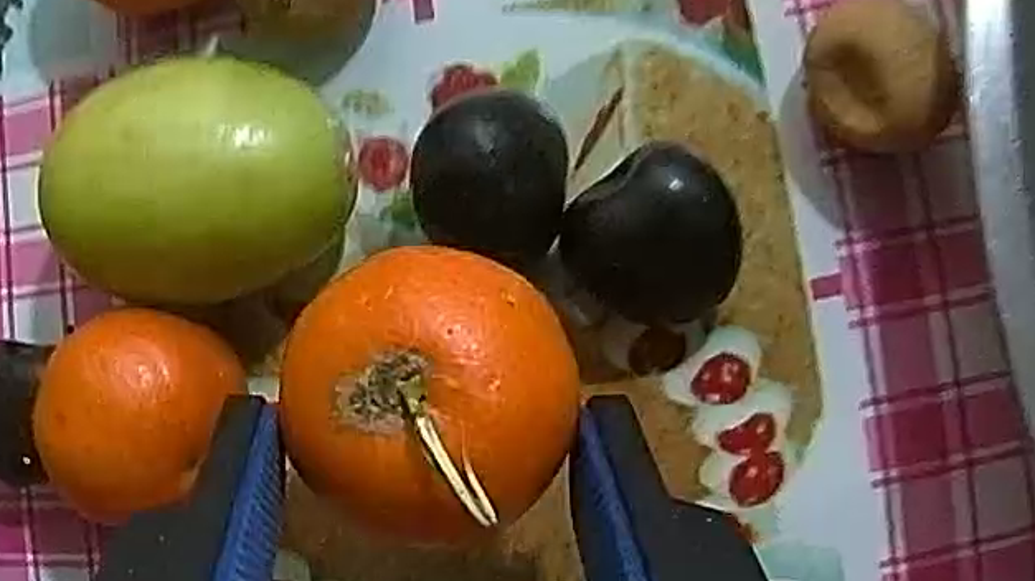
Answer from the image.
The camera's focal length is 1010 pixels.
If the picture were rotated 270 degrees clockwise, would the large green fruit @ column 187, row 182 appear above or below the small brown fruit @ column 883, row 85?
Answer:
Below
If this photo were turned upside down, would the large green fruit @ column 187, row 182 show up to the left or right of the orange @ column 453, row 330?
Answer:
Right
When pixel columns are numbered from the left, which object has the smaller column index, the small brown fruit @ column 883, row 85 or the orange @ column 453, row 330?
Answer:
The orange
